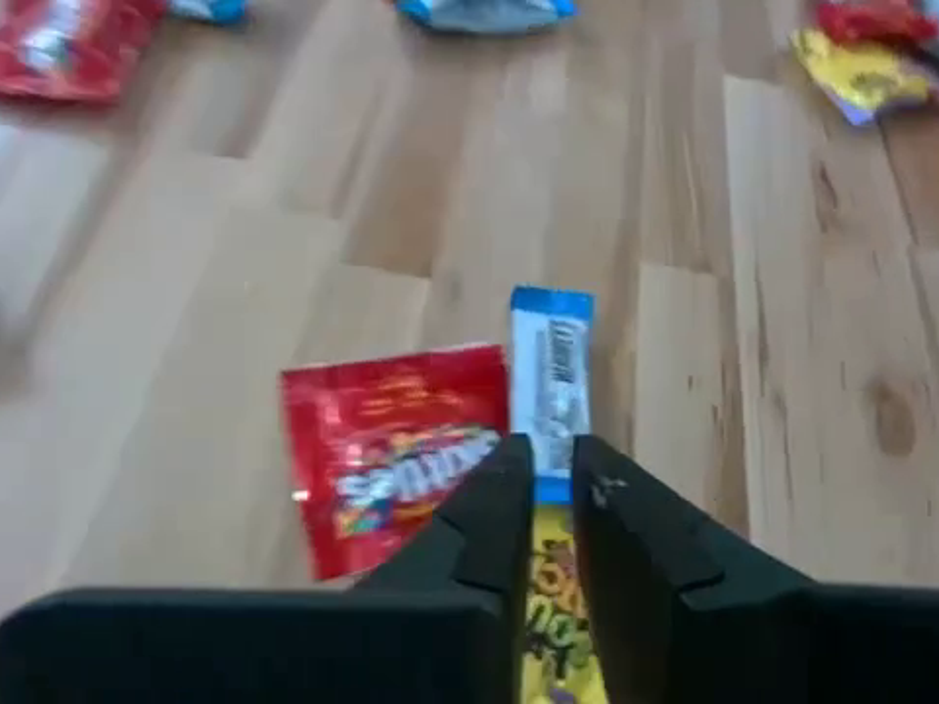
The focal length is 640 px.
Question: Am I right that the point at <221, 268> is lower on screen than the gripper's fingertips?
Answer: No.

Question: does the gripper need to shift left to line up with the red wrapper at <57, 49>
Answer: Yes.

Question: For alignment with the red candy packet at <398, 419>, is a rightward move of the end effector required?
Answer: No.

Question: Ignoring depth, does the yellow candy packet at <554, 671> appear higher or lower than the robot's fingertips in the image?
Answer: Lower.

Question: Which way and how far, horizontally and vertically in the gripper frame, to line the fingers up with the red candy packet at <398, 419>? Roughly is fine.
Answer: 5 cm left and 4 cm down.

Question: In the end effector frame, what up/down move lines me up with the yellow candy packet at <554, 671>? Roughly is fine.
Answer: 10 cm down.

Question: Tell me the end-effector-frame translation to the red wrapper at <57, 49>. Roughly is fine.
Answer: 21 cm left, 9 cm up and 22 cm forward.

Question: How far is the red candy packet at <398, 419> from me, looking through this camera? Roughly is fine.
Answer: 22 cm.

